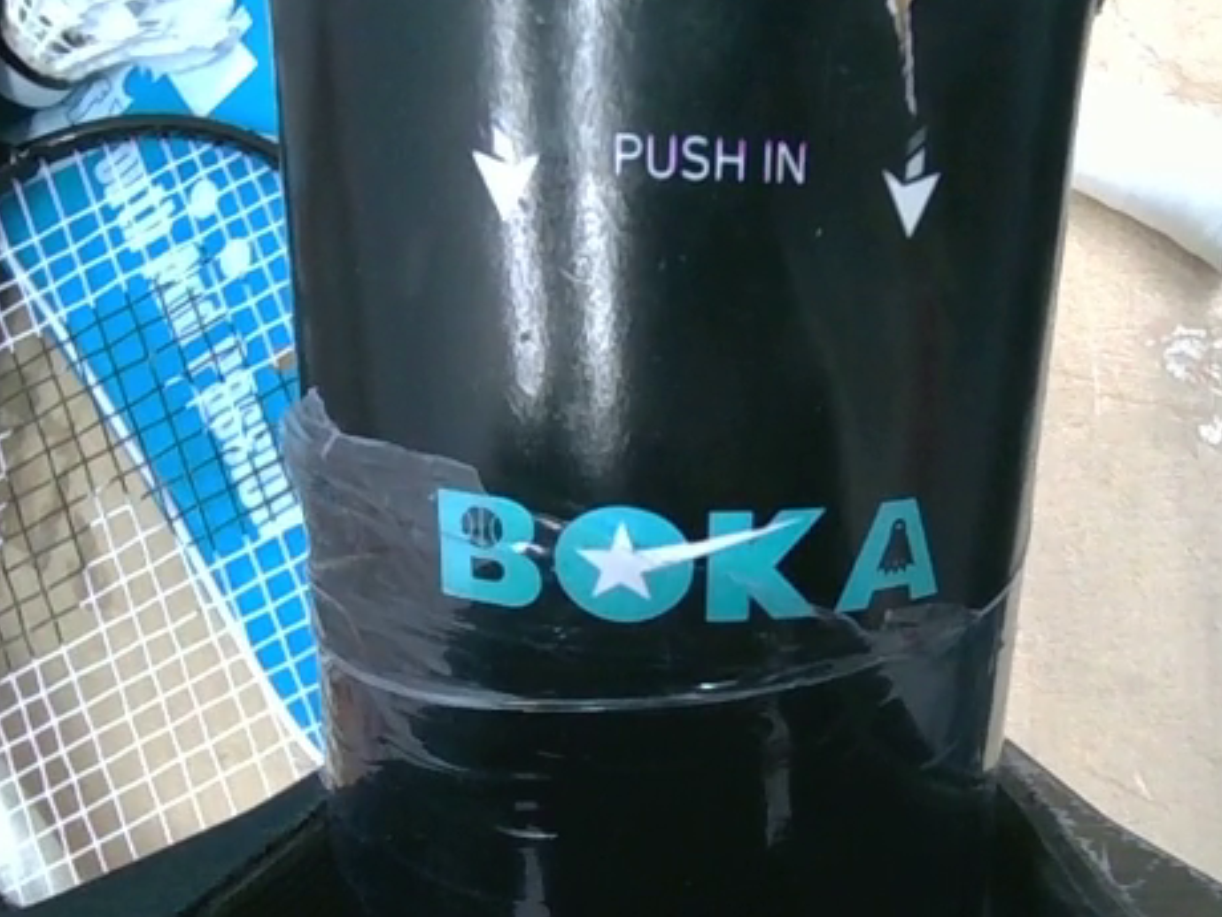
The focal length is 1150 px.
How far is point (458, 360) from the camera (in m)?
0.074
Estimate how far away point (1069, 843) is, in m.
0.106
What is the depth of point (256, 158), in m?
0.333
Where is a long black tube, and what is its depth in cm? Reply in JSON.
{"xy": [670, 450], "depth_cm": 7.5}
